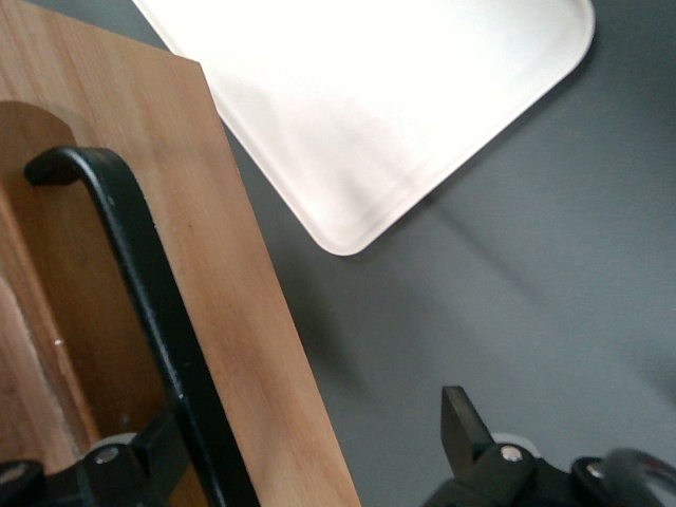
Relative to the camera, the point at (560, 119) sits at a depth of 12 in.
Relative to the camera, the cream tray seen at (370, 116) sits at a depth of 14 in.
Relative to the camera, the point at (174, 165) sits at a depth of 7 in.
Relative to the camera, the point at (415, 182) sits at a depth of 14 in.
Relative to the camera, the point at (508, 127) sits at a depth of 12 in.
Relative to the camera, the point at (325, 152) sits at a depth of 15 in.
